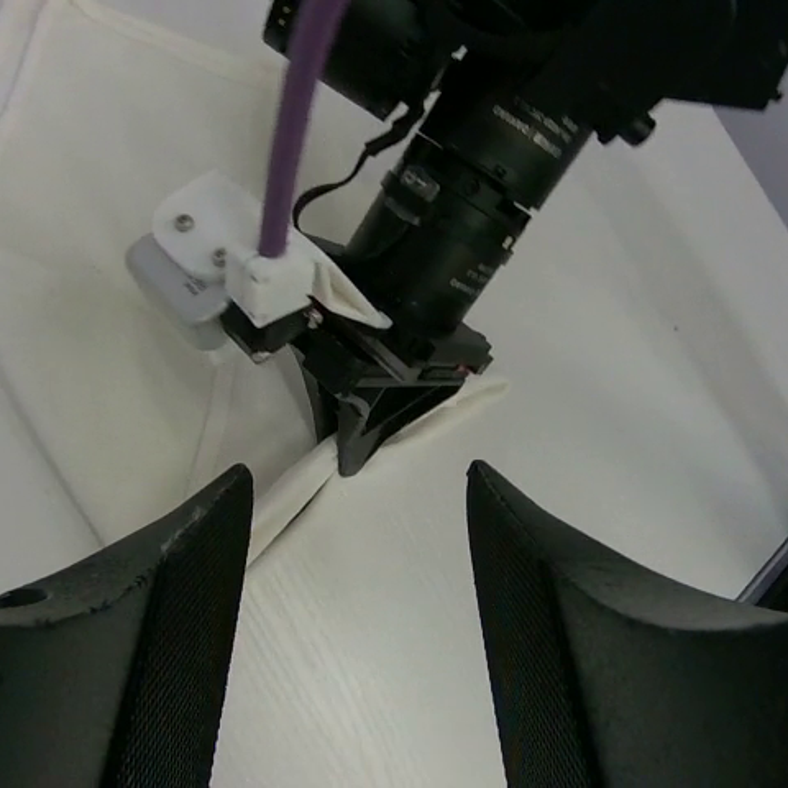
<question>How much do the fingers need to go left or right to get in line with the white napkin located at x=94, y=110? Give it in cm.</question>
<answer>14.3 left</answer>
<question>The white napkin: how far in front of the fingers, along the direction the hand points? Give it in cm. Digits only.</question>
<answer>26.2</answer>
